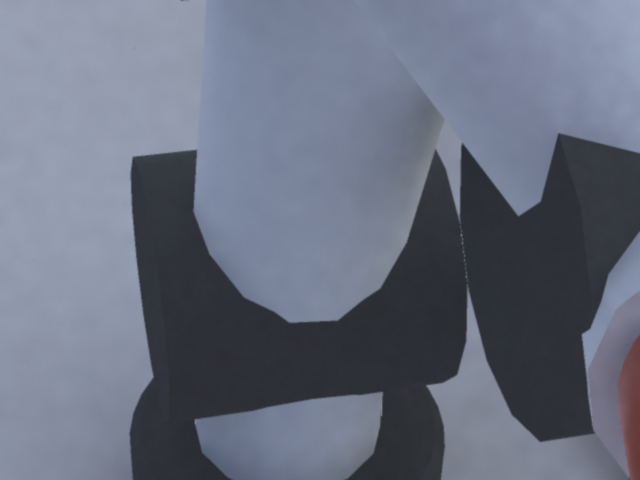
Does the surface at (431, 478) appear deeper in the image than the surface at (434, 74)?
Yes.
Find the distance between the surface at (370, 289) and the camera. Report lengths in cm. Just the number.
48.4
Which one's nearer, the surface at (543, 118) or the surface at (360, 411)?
surface at (543, 118)
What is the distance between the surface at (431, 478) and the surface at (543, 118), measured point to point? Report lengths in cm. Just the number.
26.1
